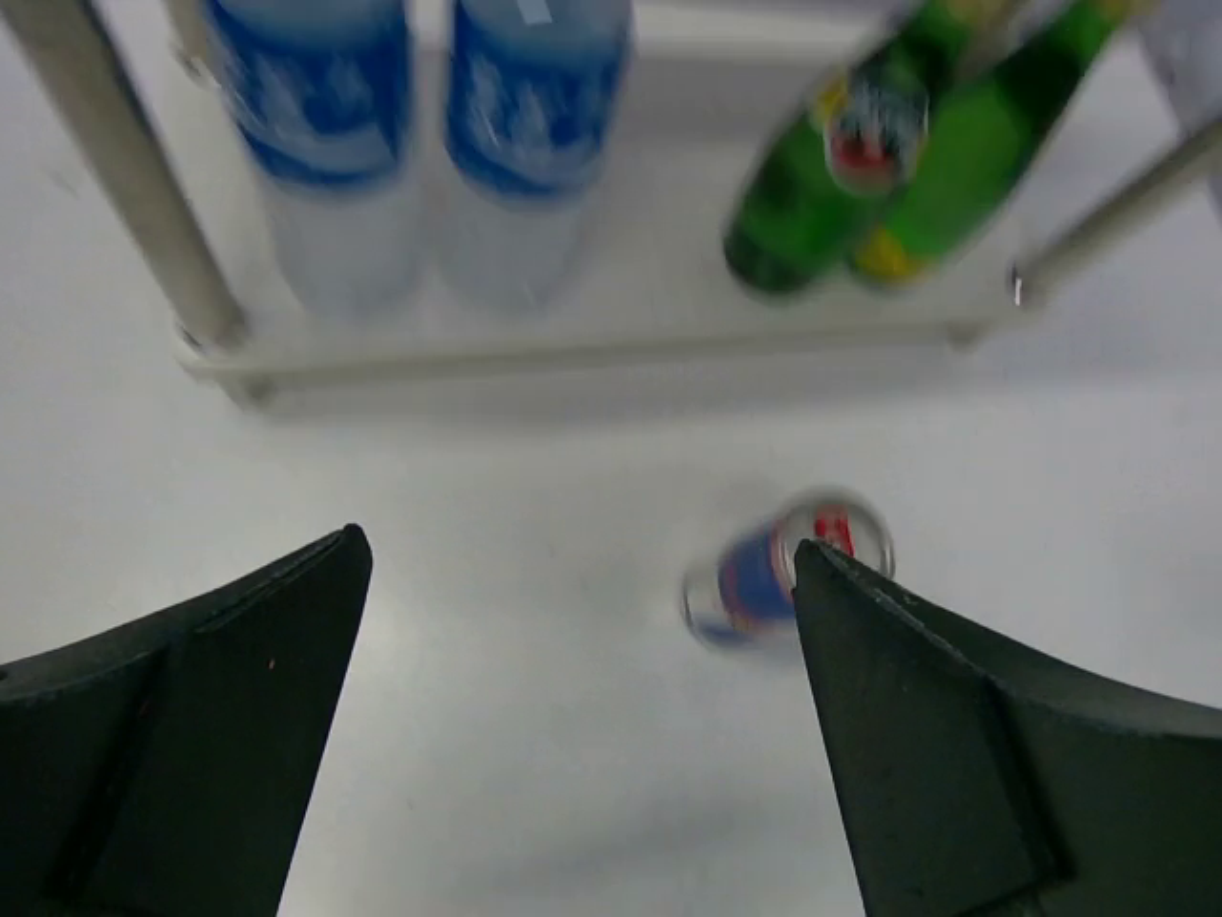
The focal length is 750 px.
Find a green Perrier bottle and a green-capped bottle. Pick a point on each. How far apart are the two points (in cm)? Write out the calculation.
Green Perrier bottle: at (825, 180), depth ≈ 32.9 cm
Green-capped bottle: at (995, 123), depth ≈ 32.8 cm
Offset across the image ≈ 8.0 cm
Depth offset = 32.9 - 32.8 = 0.1 cm
Straight-line distance = sqrt(offset across the image^2 + depth offset^2) = sqrt(8.0^2 + 0.1^2) = 8.0 cm
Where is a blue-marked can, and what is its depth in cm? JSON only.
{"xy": [739, 593], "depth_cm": 33.7}
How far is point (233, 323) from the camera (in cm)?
33.2
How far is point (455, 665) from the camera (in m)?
0.381
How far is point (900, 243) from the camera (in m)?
0.390
